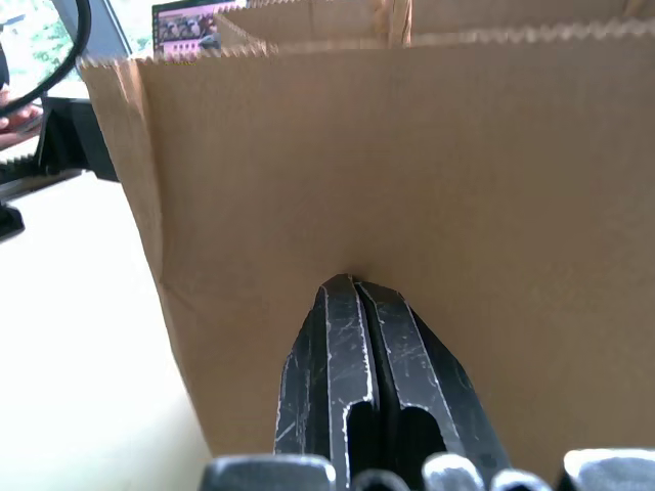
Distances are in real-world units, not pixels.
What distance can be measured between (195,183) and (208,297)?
3.4cm

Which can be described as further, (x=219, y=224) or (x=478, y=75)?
(x=219, y=224)

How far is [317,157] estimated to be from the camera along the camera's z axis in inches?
3.45

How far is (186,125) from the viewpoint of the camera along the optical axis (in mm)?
90

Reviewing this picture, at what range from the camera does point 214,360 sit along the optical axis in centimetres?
12.3

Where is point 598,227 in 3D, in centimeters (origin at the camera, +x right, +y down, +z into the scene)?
(5.4, -0.4, 7.9)

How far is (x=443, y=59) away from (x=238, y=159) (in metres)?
0.048

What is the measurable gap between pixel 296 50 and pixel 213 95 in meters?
0.021

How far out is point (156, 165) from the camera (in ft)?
0.316

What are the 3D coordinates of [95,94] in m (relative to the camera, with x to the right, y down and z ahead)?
(-0.050, -0.033, 0.088)

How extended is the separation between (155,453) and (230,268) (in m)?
0.117

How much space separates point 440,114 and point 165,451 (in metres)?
0.176

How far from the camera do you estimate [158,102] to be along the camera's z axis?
89 millimetres

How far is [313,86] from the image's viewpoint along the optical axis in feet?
0.263

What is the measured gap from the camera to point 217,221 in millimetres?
103

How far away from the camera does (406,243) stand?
0.303 feet

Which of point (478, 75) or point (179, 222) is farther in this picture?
point (179, 222)

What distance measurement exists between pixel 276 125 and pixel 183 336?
7.1cm

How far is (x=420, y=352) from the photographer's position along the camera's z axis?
66 mm

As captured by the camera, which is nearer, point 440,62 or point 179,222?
point 440,62

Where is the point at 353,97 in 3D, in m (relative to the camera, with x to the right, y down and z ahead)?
(0.006, -0.029, 0.079)
